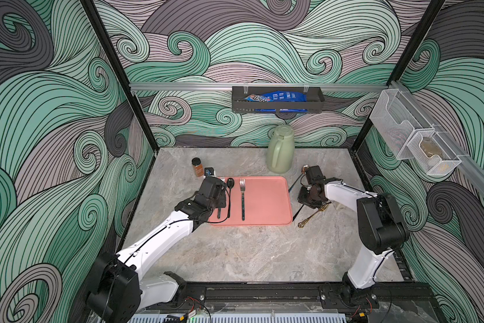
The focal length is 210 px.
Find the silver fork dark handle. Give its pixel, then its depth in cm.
(242, 181), 105.8 cm
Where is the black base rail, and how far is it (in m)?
(218, 297), 0.759 m
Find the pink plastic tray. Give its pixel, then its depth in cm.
(262, 201), 99.4 cm
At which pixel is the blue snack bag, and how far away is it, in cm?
(276, 96), 94.5 cm
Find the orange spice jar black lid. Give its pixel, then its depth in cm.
(196, 161), 104.0 cm
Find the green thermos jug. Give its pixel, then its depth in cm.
(280, 148), 94.9 cm
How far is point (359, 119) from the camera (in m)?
1.14
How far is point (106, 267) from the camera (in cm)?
40.5
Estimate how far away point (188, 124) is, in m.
1.15
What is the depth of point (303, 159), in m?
1.19
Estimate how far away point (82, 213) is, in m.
0.72
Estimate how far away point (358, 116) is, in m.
1.12
